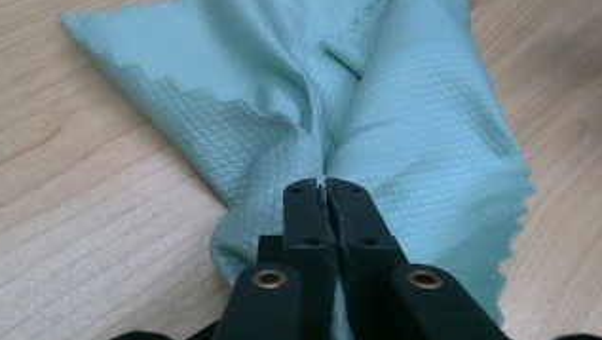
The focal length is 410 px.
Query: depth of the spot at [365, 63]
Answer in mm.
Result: ~178 millimetres
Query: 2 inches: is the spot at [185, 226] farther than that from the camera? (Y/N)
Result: Y
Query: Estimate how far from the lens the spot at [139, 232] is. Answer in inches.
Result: ~5.2 inches
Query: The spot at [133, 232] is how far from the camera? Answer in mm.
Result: ~132 millimetres
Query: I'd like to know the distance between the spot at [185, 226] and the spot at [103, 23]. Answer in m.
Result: ~0.097 metres
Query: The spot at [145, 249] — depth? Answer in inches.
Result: ~5.1 inches
